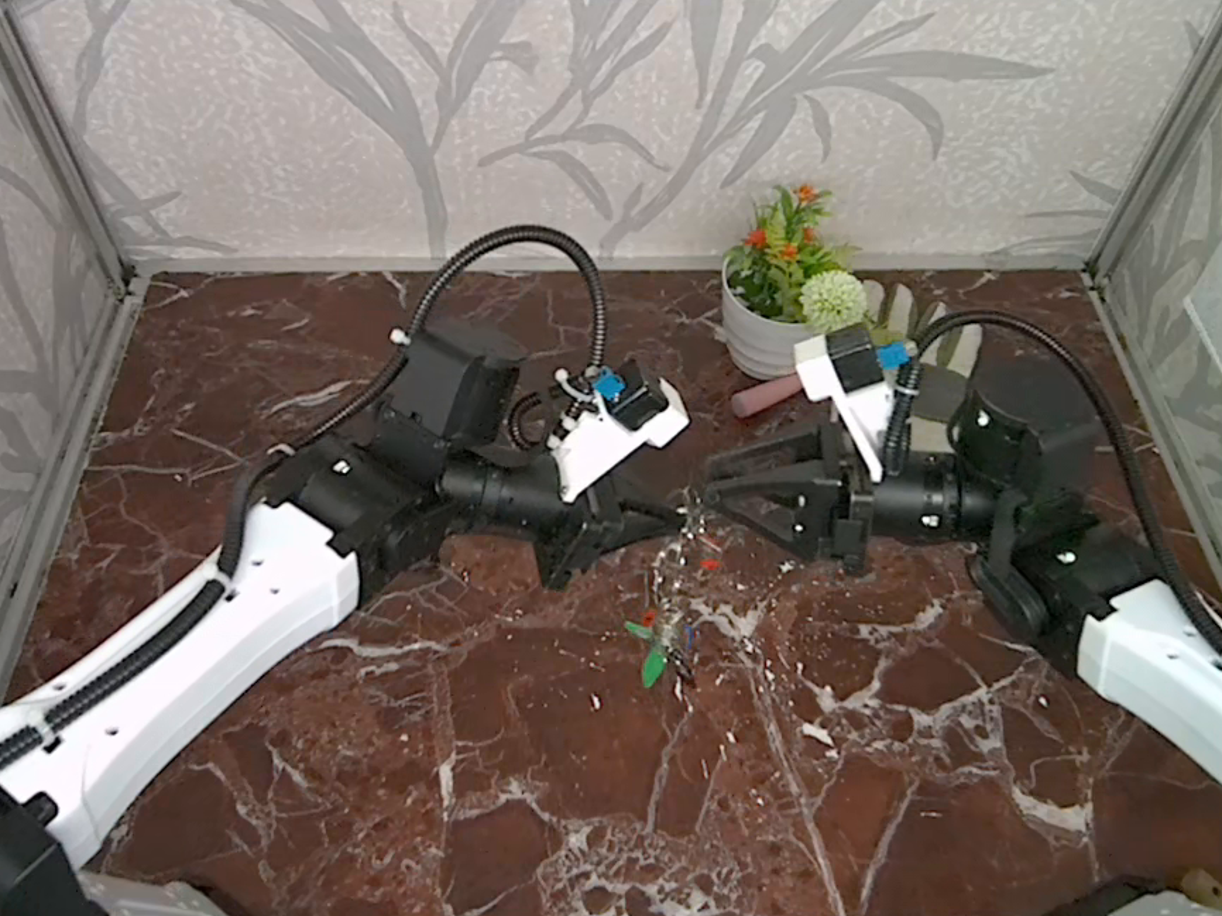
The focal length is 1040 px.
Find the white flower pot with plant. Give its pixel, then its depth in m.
(783, 284), 1.030 m
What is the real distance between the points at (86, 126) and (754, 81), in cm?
72.0
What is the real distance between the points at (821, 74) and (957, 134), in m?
0.182
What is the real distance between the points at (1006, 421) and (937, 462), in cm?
8.6
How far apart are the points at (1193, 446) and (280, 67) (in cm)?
105.9
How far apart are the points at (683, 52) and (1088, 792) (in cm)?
77.4
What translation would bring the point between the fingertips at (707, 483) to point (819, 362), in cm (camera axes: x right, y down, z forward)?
5.8, -8.1, -6.7
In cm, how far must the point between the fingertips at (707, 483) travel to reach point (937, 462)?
14.7
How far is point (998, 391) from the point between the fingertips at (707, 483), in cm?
19.1
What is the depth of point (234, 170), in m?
1.176
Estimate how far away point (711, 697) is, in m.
0.908
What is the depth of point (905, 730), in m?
0.887
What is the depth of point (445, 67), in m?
1.083
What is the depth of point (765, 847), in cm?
82.5
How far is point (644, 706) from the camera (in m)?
0.898
